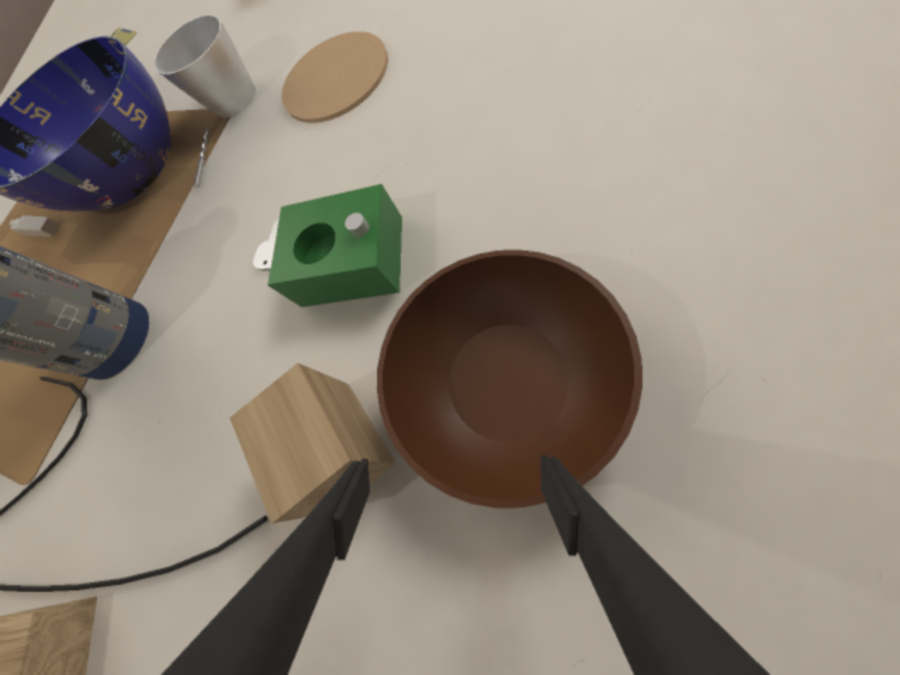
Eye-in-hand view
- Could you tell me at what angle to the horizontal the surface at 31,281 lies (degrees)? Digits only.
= 90
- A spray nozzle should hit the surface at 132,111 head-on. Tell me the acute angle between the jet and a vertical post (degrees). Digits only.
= 82
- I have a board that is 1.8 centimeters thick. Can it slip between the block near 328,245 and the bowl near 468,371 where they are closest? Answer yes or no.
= Yes.
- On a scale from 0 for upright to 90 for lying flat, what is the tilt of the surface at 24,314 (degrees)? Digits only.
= 0
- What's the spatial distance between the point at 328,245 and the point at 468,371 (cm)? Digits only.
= 12.1
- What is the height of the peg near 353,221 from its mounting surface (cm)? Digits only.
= 0.7
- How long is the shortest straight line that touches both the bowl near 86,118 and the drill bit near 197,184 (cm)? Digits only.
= 2.9
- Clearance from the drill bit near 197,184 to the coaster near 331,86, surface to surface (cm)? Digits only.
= 7.8
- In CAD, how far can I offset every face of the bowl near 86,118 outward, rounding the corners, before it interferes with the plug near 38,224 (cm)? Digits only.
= 2.3
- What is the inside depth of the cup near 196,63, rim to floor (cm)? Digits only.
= 4.7
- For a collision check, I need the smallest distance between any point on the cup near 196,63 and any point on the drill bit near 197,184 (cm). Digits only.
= 1.6
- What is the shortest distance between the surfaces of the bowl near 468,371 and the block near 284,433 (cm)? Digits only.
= 1.5
